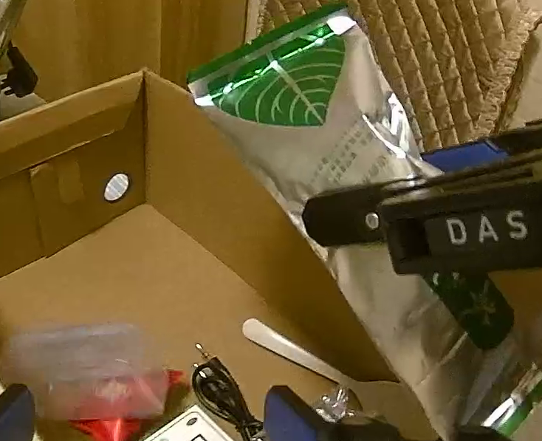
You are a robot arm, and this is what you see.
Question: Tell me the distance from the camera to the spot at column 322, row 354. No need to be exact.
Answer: About 15 inches

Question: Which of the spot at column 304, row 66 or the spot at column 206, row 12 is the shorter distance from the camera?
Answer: The spot at column 304, row 66

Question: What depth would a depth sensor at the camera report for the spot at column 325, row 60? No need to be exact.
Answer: About 8 inches

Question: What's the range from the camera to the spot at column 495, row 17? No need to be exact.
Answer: About 24 inches

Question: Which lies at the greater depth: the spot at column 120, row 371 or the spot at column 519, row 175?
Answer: The spot at column 120, row 371

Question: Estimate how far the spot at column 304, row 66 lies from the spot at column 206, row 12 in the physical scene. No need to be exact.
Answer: About 29 inches

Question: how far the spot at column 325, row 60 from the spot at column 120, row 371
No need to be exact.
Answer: About 8 inches

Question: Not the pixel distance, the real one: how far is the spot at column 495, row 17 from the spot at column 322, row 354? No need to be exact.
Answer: About 19 inches

